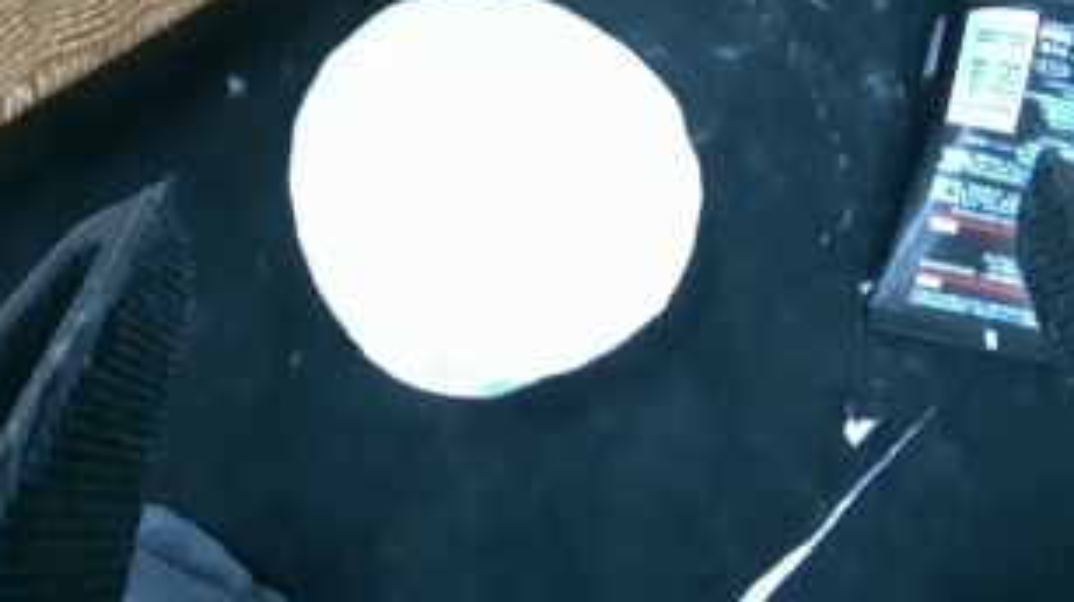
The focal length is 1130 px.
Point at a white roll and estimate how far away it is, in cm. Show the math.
Position in the image: (498, 176)
Opposite edges: (303, 248), (684, 121)
Size in pixels = √((684 - 303)² + (248 - 121)²) = 402 px
True size ≈ 10.4 cm
Distance from the camera = focal length · true size / size in pixels = 1130 · 10.4 / 402 = 29.2 cm
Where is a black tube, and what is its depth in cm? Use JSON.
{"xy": [1016, 47], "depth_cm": 32.9}
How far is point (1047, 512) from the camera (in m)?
0.32
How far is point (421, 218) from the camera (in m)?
0.28
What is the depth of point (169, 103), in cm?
31.1
